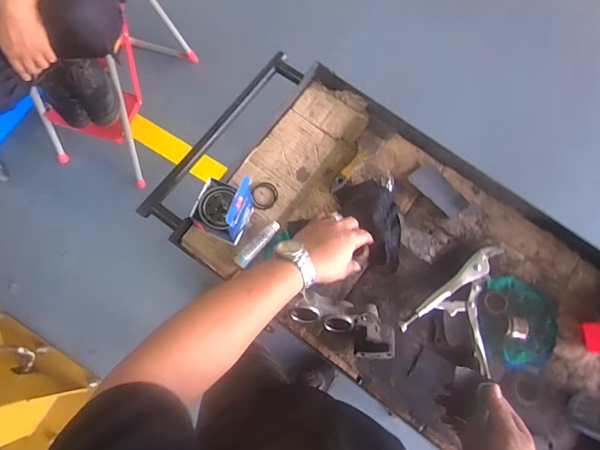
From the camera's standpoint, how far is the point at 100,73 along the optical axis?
1108 millimetres

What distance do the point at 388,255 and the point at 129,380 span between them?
0.449 m

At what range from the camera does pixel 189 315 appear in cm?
42.4

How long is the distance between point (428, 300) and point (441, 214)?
0.161m

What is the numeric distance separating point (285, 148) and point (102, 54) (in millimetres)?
452

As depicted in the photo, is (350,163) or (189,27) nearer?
(350,163)

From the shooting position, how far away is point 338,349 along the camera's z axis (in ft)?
2.182

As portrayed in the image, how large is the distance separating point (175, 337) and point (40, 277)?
4.520 ft

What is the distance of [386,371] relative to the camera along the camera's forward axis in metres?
0.667

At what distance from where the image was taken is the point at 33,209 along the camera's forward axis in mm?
1496

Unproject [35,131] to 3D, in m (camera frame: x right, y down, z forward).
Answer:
(-1.067, -0.376, 1.489)

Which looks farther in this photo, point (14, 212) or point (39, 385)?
point (14, 212)

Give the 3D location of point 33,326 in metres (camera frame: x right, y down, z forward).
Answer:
(-1.040, 0.397, 1.436)

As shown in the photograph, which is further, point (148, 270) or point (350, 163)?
point (148, 270)

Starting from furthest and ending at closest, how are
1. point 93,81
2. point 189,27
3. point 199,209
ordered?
point 189,27, point 93,81, point 199,209

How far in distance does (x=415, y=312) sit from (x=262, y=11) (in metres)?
1.403

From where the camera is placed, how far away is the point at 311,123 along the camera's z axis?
768 mm

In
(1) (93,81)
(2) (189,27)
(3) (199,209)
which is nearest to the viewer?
(3) (199,209)

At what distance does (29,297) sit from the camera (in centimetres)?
144.7

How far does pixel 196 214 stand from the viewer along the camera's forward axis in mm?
628

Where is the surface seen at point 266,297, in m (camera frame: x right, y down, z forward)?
(-0.041, 0.089, 0.462)

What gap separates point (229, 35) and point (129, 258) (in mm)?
1024

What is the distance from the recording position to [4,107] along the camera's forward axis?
0.812m
